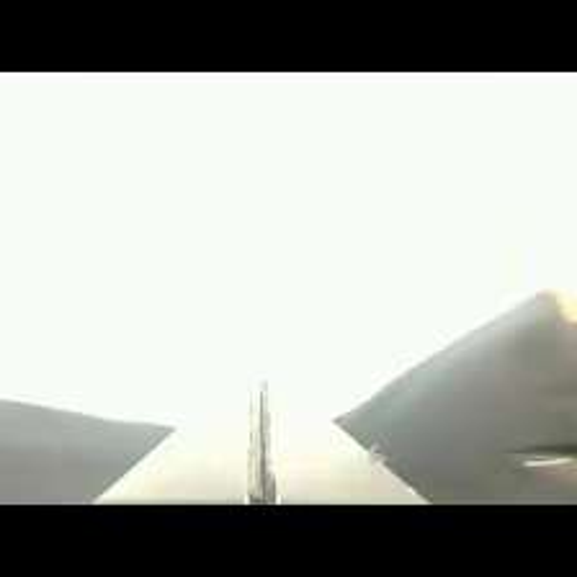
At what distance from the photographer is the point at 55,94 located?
16.02 inches

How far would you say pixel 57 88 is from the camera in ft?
1.34
